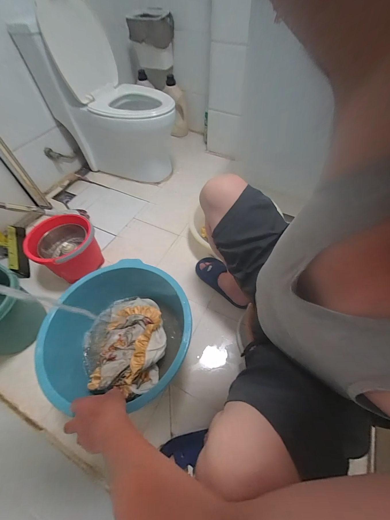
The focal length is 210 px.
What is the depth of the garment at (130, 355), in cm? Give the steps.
Opposite edges: (128, 298), (128, 402)
Real size ~ 31.4 cm
Size in pixels = 402 - 298 = 104 px
Distance from the camera = focal length * real size / size in pixels = 210 * 31.4 / 104 = 63.4 cm
